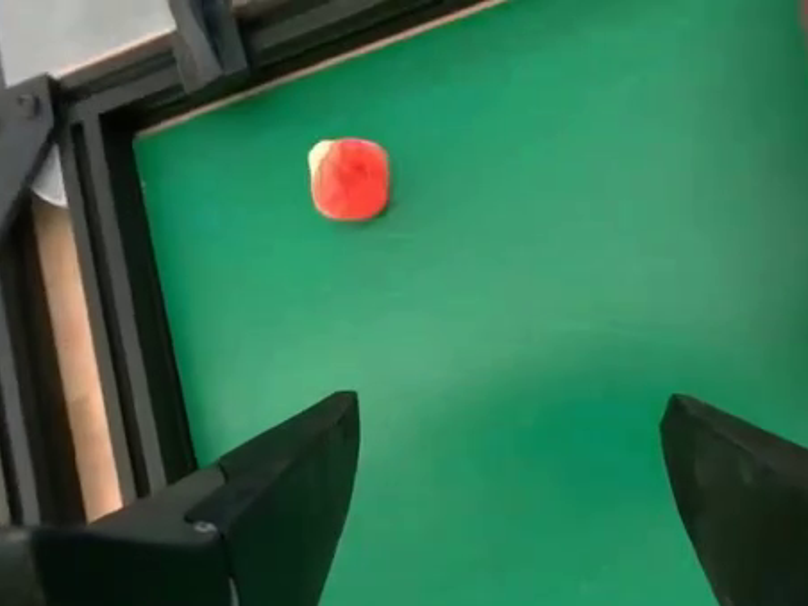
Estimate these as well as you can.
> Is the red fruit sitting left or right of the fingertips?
left
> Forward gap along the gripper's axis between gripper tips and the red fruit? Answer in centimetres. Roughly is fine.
11 cm
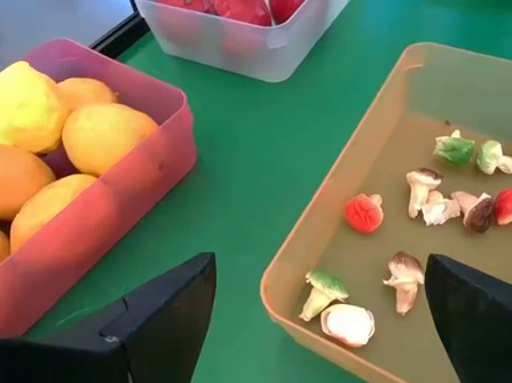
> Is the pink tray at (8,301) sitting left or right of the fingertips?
left
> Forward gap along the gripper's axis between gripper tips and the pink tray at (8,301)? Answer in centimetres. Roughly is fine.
10 cm
